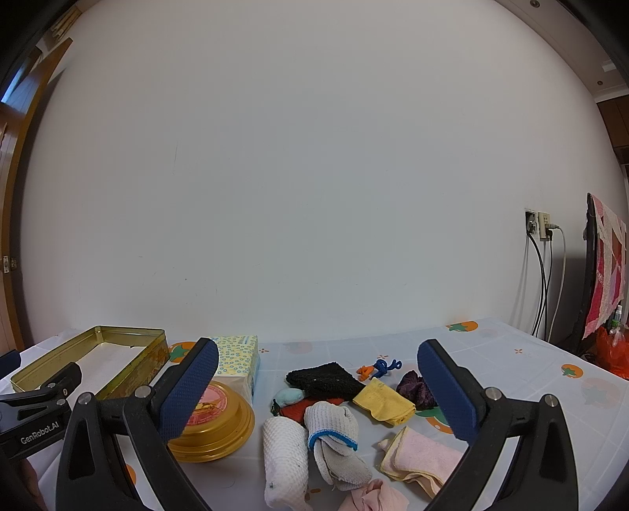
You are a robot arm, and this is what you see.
Which lies at a shorter distance from the camera: the black cloth at (322, 379) or the yellow cloth at (383, 401)?

the yellow cloth

Where along the depth axis is the round gold container at (220, 425), counting from the camera, in cm?

15.9 centimetres

The white waffle roll at (285, 452) — depth, in cm?

15.3 centimetres

In three-dimensional space, how far apart are the pink towel at (423, 458) and the round gold container at (220, 425), in cm?

16.9 centimetres

